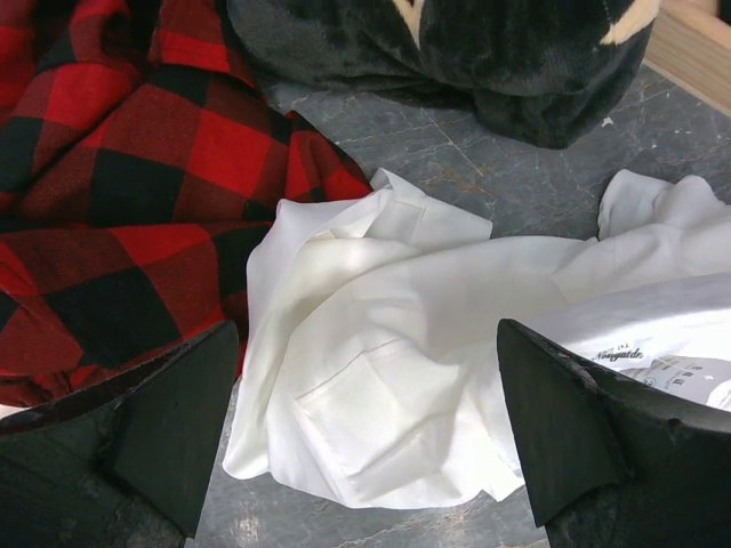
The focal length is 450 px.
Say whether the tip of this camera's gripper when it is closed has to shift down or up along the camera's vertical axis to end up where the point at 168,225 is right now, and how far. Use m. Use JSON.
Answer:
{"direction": "up", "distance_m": 0.043}

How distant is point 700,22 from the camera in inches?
12.93

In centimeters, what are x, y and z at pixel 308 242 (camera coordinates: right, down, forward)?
(-3.7, -1.8, 26.0)

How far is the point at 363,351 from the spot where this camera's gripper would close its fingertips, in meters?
0.097

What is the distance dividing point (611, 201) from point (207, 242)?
0.304 metres

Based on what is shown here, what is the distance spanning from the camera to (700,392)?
8.70 inches

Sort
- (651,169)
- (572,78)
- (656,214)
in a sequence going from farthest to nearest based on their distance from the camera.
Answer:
(651,169) → (656,214) → (572,78)

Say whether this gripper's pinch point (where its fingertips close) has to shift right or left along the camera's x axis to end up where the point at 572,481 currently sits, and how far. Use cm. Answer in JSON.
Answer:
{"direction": "right", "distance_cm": 4.5}

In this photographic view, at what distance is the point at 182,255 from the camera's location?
0.698ft

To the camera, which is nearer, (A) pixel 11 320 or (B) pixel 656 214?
(A) pixel 11 320

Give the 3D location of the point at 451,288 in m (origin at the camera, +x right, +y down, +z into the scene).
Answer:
(0.052, 0.010, 0.292)

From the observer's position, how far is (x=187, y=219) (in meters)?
0.234

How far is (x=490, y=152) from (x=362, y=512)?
0.954 feet

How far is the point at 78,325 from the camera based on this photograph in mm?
176

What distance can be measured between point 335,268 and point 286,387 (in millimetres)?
75

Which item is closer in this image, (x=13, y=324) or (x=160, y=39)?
(x=13, y=324)

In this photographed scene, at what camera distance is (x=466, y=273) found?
0.996 feet

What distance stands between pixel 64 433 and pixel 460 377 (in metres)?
0.200

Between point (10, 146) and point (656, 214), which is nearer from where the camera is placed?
point (10, 146)

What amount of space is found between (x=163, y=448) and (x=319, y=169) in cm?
20.8

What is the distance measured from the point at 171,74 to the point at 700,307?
279mm

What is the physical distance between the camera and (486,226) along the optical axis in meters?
0.344

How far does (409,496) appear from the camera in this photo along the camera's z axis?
0.244m

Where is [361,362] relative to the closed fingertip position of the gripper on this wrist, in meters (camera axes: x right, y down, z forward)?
(-0.004, 0.030, 0.095)

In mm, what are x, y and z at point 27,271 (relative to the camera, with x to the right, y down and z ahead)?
(-131, -1, 167)

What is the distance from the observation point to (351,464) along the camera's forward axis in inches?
9.82

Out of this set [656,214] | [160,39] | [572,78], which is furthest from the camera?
[656,214]
